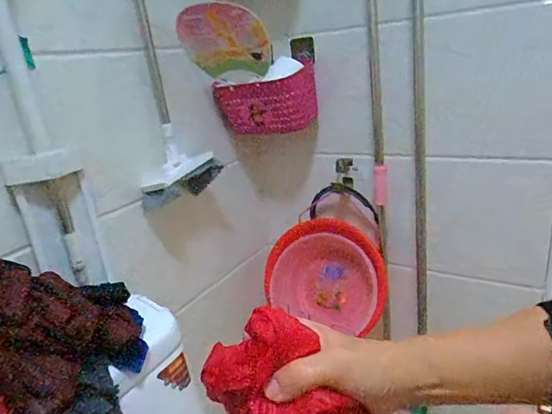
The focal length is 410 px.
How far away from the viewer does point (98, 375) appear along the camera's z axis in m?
0.572

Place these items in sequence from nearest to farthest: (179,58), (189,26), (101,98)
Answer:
(101,98) → (189,26) → (179,58)

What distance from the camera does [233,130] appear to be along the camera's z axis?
1.135m

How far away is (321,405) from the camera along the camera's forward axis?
1.053 ft

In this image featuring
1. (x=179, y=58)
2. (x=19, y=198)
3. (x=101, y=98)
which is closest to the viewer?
(x=19, y=198)

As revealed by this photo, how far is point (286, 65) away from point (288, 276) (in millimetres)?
565

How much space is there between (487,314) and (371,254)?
1.034ft

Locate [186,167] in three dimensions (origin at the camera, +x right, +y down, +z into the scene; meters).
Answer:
(-0.206, -0.092, 0.946)

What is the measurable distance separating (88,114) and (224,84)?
33.0 cm

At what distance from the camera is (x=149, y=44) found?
0.891 m

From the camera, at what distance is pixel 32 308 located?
543mm

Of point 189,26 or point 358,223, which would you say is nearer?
point 189,26

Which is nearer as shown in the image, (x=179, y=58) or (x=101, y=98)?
(x=101, y=98)

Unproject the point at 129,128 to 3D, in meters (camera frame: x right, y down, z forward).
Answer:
(-0.316, -0.170, 0.879)

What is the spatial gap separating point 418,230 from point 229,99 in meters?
0.587

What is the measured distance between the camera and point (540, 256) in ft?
3.062

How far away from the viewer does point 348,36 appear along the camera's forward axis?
104.5cm

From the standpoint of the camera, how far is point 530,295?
951 mm

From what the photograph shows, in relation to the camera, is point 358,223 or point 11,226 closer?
point 11,226

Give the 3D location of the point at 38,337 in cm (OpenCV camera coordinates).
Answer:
(-31.3, 17.3, 54.0)

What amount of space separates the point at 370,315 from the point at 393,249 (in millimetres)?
208

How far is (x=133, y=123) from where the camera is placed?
88.0 cm

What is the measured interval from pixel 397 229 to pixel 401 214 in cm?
4.5
